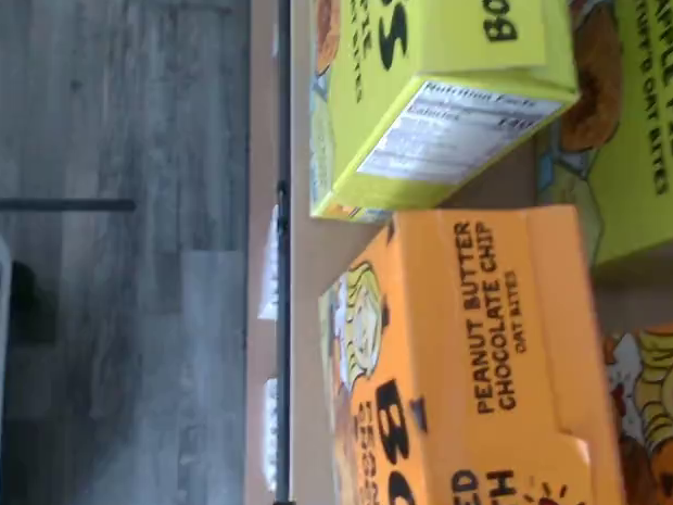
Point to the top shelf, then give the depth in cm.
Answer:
(303, 262), 30.6 cm

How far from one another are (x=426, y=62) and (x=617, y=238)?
0.139m

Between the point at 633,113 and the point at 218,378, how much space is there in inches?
32.05

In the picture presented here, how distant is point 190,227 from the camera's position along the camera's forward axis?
1.026 m

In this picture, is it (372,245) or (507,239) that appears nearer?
(507,239)

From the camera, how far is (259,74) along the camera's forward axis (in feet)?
3.373

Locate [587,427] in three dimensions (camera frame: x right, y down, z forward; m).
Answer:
(0.060, 0.042, 0.155)

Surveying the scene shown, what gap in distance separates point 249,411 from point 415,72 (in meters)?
0.798

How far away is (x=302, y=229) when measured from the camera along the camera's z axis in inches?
12.21

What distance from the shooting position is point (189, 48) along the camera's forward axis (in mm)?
1097

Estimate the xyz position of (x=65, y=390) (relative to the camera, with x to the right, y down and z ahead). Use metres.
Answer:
(-0.386, 0.197, 0.945)

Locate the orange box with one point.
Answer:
[481, 357]

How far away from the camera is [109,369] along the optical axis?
95.9 cm

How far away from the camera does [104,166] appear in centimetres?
102.8

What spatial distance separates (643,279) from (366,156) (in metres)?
0.154

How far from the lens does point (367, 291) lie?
193 mm

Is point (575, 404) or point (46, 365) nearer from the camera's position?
point (575, 404)

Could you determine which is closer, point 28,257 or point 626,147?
point 626,147

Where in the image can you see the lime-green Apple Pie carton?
(428,88)

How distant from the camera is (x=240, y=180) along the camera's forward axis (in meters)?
1.056
